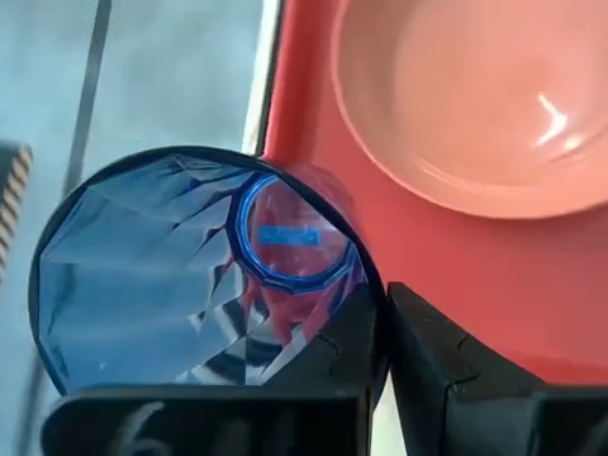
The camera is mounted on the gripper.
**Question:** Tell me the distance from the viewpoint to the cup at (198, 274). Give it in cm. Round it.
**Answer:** Maybe 13 centimetres.

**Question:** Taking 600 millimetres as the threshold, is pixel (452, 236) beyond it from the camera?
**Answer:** No

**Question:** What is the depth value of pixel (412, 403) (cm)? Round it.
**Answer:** Approximately 8 centimetres.

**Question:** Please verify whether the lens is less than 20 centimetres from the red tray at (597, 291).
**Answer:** No

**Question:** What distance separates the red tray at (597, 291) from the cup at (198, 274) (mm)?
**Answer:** Around 256 millimetres.

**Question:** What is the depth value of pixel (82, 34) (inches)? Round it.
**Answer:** It's 70 inches away.

